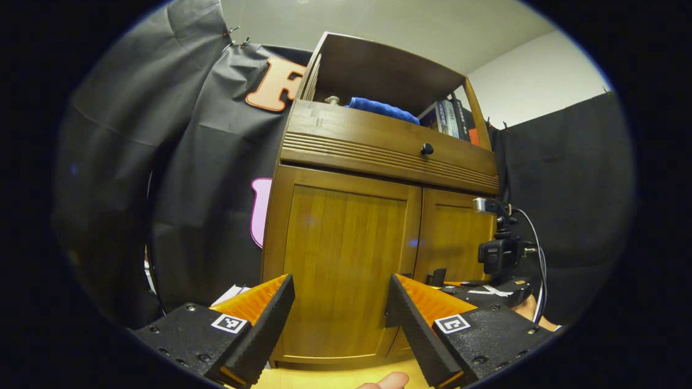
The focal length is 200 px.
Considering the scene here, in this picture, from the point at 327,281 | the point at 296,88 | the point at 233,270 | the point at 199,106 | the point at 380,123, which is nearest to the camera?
the point at 327,281

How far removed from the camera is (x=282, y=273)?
274mm

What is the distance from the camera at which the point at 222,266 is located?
22.23 inches

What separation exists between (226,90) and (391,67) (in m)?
0.65

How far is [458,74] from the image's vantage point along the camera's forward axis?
0.54 meters

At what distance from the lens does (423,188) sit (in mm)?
356

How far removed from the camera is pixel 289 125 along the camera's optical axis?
0.32 metres

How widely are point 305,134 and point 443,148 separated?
1.001 ft

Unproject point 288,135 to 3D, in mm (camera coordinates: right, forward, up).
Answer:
(-102, 318, 117)

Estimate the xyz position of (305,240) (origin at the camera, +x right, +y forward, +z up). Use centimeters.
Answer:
(-6.3, 29.2, -8.1)

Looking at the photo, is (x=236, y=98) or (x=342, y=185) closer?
(x=342, y=185)

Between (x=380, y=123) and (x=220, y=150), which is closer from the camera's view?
(x=380, y=123)

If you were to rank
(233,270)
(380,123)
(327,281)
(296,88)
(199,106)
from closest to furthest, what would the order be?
(327,281)
(380,123)
(199,106)
(233,270)
(296,88)

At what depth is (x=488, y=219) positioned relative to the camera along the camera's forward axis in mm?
396

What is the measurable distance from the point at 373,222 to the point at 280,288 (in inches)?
8.73

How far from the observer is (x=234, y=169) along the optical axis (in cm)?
59.7

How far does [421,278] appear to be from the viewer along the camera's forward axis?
323mm

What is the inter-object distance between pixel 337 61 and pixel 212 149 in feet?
1.92

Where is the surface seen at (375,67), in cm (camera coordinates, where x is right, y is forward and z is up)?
(11.5, 59.9, 55.4)

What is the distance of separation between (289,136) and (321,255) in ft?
0.77

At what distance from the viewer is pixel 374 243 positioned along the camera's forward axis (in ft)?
1.03

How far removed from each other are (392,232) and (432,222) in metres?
0.09
